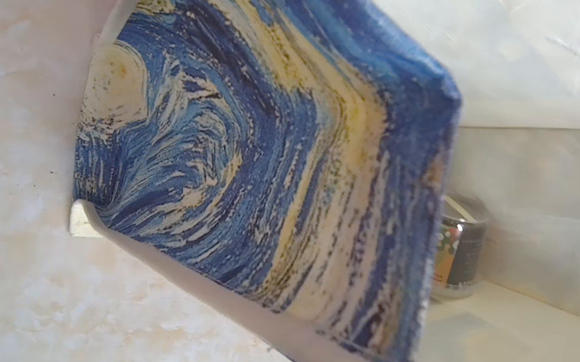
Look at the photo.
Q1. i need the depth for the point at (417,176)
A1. The scene depth at the point at (417,176) is 87mm.

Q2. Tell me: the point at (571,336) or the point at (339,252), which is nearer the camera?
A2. Of the point at (571,336) and the point at (339,252), the one in front from the camera's view is the point at (339,252).

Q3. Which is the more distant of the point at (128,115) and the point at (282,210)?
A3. Out of the point at (128,115) and the point at (282,210), the one further from the camera is the point at (128,115).

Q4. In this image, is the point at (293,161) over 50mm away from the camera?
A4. yep

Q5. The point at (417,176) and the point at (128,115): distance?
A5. A string stretched from the point at (417,176) to the point at (128,115) would measure 198mm.

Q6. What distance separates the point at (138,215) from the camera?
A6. The distance from the camera to the point at (138,215) comes out to 201mm.

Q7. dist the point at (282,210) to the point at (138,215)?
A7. The real-world distance between the point at (282,210) and the point at (138,215) is approximately 114mm.

